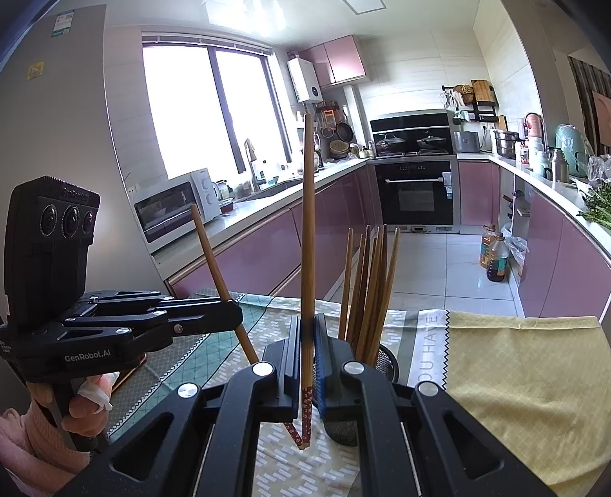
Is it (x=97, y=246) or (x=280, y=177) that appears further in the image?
(x=280, y=177)

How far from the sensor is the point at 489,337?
0.254 meters

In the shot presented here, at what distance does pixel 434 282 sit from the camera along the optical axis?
5.006ft

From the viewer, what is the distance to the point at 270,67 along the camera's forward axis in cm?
196.0

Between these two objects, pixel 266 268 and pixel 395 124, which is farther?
pixel 395 124

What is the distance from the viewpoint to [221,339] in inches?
16.48

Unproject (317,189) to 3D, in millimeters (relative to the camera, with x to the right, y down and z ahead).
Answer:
(75, -365, 1456)

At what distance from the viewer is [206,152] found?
1.523 m

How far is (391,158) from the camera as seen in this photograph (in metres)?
2.076

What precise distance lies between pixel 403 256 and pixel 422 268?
0.851ft

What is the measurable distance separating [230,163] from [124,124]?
0.919 metres

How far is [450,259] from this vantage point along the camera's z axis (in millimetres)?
1719

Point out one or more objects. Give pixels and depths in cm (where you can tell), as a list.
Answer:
- holder (385,361): 20.5 cm
- yellow cloth (518,377)

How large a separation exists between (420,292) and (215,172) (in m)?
1.666

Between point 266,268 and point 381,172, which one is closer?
point 266,268

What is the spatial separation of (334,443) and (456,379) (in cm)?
17.0

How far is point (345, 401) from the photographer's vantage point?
0.065 meters

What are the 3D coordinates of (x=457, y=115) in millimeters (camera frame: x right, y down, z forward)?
(1591, -1441, 1887)
